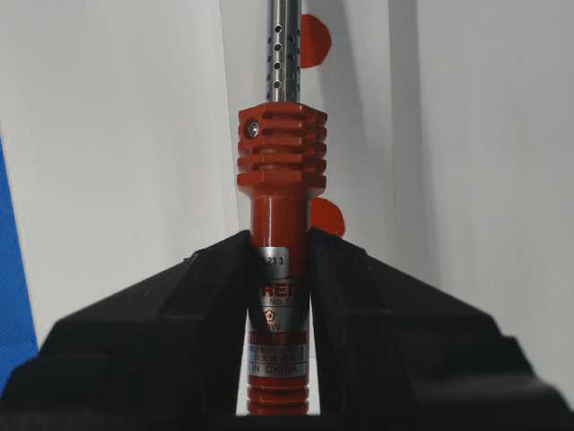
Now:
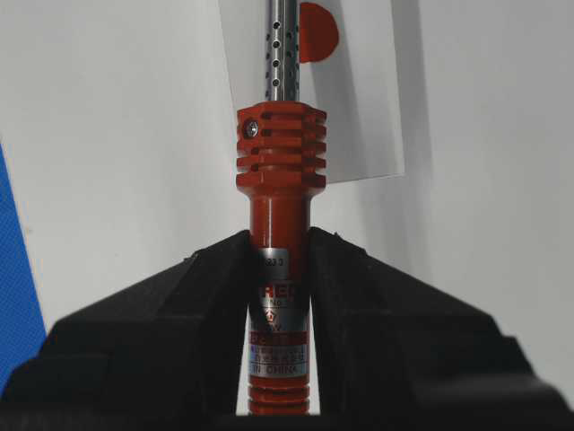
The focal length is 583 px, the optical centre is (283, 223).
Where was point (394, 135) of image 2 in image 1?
hidden
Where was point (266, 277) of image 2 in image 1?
moved
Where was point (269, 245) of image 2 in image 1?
moved
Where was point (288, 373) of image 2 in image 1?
moved
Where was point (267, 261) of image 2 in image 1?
moved
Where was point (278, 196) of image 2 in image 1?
moved
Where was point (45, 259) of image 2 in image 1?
hidden
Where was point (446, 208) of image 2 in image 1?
hidden
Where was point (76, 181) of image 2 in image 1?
hidden
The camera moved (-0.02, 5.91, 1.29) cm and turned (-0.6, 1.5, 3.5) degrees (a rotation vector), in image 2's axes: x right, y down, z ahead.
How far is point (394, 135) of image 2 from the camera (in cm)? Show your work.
Same point in image 1: hidden, so can't triangulate
Depth by eye: about 20.3 cm
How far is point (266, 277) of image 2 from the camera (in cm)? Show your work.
Same point in image 1: it moved, so can't triangulate
Depth by eye: about 15.1 cm
